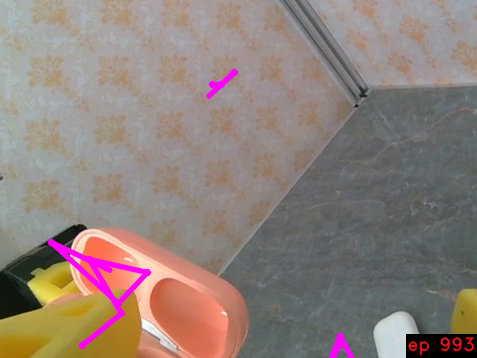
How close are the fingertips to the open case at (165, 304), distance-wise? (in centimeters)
The gap between the jaw tips and the open case at (165, 304) is about 4 cm.
